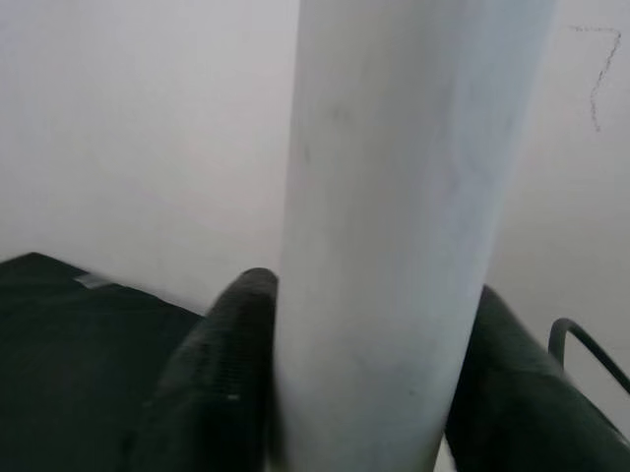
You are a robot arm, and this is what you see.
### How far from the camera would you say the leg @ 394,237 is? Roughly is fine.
approximately 0.06 metres

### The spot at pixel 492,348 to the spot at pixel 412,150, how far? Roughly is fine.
approximately 0.03 metres

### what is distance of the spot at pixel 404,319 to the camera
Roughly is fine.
approximately 0.06 metres

